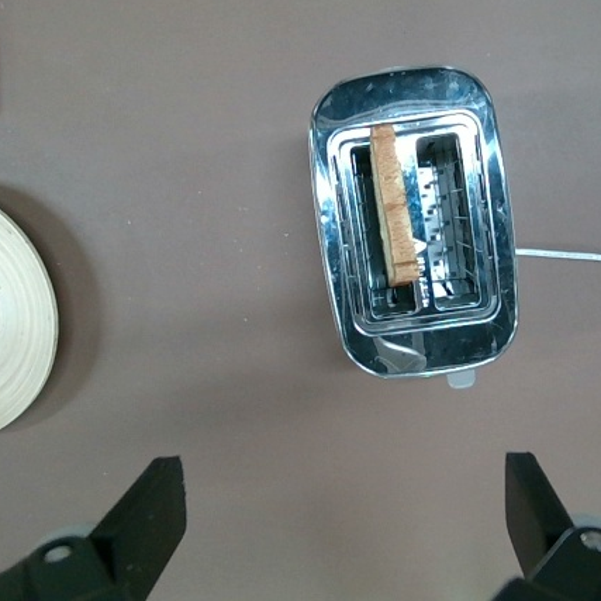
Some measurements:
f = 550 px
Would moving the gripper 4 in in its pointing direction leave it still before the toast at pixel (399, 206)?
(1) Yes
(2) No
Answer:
1
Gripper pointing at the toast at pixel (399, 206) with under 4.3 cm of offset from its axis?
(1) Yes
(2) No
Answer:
2
